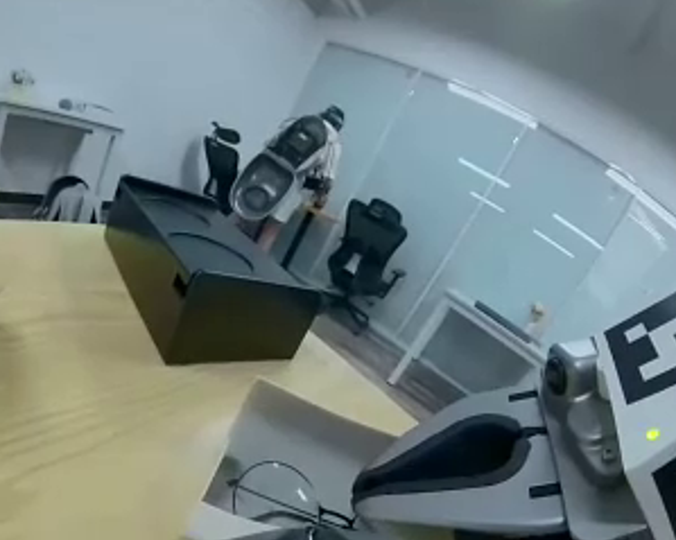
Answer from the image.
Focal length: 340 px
(1) Let me know how far beyond the spot at [231, 414] the spot at [494, 141] sits along the viewing direction. Reply in plain English.
Solution: 9.7 feet.
(2) From the viewpoint of this shot, is the spot at [202, 152] under 20 feet away? Write 1 for yes and 0 for no.
Solution: 1
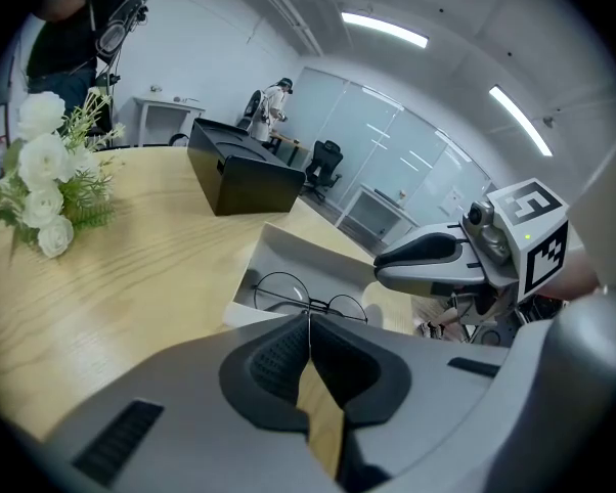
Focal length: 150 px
(3) From the viewpoint of this shot, is the spot at [350, 121] under 20 feet away? Write 1 for yes and 0 for no.
Solution: 1
